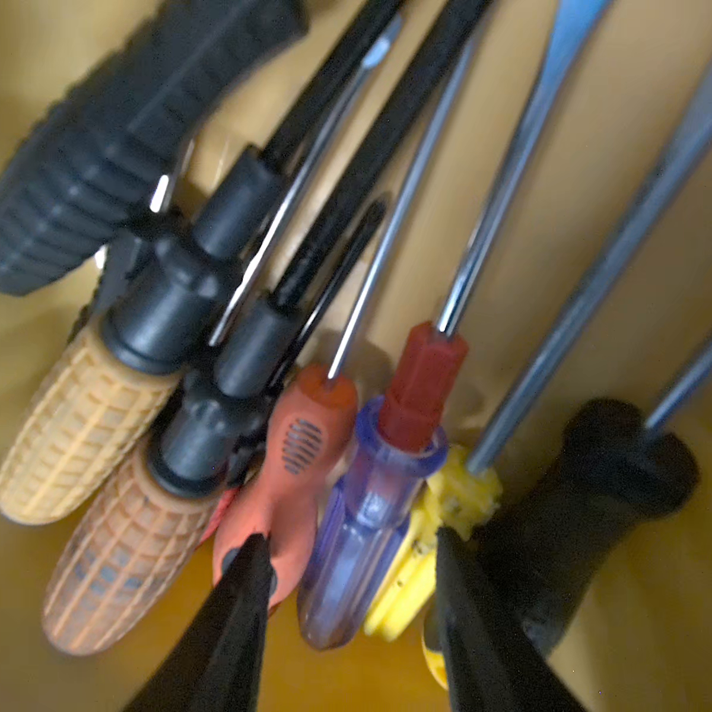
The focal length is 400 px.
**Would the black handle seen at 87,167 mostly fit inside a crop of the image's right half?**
no

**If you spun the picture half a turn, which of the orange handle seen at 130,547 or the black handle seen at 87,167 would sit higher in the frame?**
the orange handle

